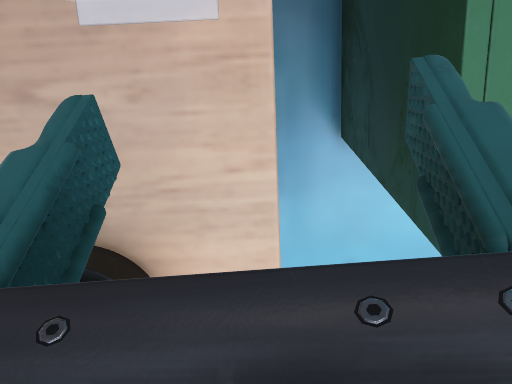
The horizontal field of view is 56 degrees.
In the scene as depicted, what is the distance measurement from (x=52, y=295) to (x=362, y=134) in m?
0.793

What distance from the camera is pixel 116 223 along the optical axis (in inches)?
17.91

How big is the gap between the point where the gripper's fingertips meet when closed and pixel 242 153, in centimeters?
28.3

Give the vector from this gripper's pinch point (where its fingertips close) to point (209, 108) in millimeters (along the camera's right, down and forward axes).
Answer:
(-40, -49, 270)

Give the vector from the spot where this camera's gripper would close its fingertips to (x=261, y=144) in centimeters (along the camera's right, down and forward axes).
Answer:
(0.6, -1.9, 28.0)

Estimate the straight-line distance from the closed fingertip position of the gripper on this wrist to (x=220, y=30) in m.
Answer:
0.275

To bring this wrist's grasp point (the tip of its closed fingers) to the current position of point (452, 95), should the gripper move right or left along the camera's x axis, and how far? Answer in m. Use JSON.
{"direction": "right", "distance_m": 0.049}

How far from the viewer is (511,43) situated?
404 mm

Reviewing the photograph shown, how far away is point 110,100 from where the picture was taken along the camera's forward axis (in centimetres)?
42.0

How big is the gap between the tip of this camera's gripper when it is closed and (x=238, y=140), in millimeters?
280

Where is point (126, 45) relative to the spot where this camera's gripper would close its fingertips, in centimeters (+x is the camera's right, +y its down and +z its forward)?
(-10.9, -10.0, 25.4)

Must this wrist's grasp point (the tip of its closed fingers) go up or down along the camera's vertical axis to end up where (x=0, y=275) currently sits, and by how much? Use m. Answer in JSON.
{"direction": "down", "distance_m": 0.040}

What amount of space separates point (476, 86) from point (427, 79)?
0.329 metres

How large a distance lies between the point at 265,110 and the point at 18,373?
0.375 meters

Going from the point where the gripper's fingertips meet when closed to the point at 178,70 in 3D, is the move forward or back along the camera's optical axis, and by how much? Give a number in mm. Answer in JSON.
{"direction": "forward", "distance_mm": 260}

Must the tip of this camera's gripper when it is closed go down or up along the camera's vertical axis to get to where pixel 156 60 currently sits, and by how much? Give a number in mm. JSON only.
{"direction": "up", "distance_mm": 88}

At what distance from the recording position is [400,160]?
60.4 centimetres

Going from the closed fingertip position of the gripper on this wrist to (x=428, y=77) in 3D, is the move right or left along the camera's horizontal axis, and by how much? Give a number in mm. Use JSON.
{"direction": "right", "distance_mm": 47}

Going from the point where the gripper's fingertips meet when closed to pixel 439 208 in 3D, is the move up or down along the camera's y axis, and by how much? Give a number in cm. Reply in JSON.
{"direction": "down", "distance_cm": 2.8}

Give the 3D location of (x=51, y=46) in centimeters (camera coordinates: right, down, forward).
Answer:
(-17.4, -12.3, 40.6)
